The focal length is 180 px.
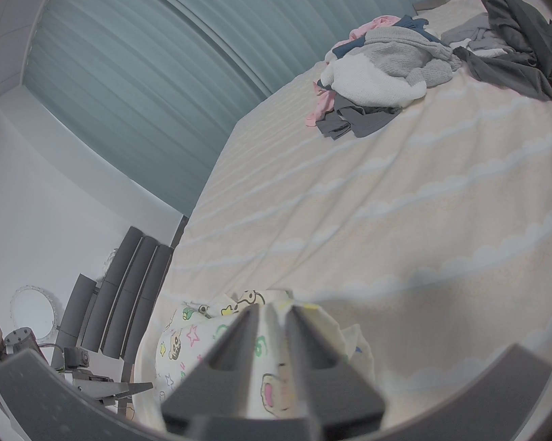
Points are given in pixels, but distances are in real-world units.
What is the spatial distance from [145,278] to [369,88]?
2000 mm

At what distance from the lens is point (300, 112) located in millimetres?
462

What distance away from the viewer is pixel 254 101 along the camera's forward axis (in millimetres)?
1126

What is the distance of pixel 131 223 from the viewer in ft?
4.815

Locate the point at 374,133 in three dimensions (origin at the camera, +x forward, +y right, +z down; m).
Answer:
(0.232, 0.153, -0.132)

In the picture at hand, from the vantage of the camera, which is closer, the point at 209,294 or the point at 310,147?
the point at 209,294

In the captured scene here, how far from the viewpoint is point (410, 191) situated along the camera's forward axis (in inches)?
6.02

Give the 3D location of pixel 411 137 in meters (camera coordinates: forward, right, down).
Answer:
(0.180, 0.176, -0.105)

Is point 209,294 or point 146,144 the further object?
point 146,144

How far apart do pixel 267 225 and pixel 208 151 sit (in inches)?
57.72

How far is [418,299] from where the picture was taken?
0.354ft

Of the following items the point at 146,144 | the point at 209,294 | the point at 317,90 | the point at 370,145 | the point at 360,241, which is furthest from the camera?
the point at 146,144

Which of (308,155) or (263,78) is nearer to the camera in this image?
(308,155)

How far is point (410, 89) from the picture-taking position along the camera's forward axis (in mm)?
184

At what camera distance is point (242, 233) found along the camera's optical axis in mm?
308

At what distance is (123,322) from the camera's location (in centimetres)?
105.4

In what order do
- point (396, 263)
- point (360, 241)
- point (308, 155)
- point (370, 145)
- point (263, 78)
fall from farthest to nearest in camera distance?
point (263, 78)
point (308, 155)
point (370, 145)
point (360, 241)
point (396, 263)

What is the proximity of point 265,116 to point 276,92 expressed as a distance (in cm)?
34.4

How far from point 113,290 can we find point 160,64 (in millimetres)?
1873

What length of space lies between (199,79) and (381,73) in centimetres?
132.6

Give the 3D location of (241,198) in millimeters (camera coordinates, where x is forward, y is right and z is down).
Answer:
(391, -78, -50)

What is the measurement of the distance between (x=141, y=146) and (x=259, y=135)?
1476 millimetres

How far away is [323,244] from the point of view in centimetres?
18.9
